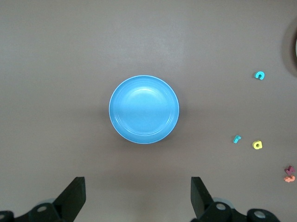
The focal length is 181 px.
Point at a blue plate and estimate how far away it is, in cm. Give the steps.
Pixel: (144, 109)
Opposite edges: (108, 109), (179, 109)
Apparent size = 179 - 108 = 71 px
True size: about 20.0 cm
Distance = focal length * true size / apparent size = 181 * 20.0 / 71 = 51.0 cm
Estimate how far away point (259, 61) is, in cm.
50.5
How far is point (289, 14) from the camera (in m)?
0.480
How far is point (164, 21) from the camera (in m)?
0.481
